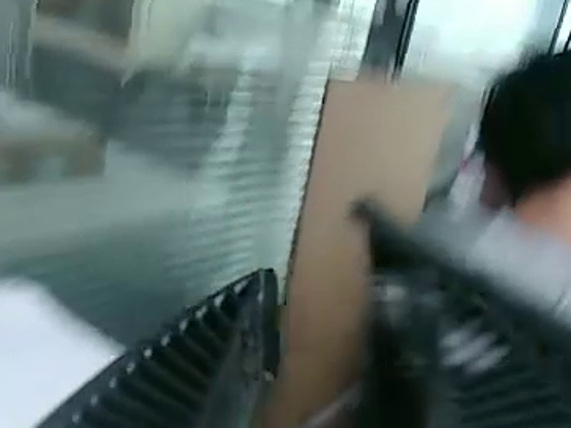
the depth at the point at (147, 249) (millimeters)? 1002 mm
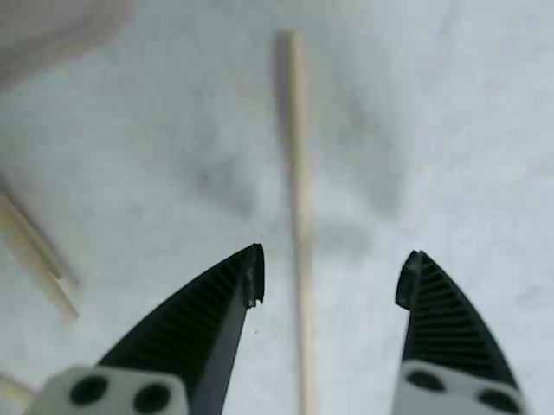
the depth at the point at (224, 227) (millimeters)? 154 mm
